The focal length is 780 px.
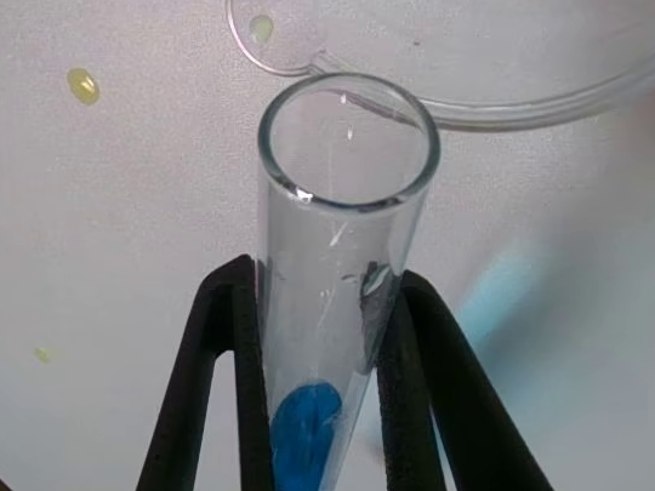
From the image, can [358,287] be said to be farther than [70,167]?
No

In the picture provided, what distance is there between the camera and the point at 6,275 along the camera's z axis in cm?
29.8

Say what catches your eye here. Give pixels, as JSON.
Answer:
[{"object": "clear beaker", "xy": [525, 90]}]

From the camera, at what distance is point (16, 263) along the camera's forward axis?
29.1 cm

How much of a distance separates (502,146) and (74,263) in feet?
0.535

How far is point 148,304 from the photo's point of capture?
0.262 m

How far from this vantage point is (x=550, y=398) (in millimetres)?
200

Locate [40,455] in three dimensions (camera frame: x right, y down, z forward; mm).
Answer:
(-145, 106, 377)

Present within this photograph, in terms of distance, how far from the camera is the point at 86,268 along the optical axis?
269mm

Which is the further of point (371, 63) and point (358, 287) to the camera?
point (371, 63)

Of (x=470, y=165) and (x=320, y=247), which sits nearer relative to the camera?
(x=320, y=247)

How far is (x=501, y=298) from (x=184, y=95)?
9.5 cm

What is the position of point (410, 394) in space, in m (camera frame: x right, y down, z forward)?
(0.011, 0.020, 0.103)

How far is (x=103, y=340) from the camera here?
0.288 m

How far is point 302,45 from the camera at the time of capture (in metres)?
0.135

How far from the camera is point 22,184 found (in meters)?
0.261

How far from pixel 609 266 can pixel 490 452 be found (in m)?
0.091

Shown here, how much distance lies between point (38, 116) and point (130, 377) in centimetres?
10.6
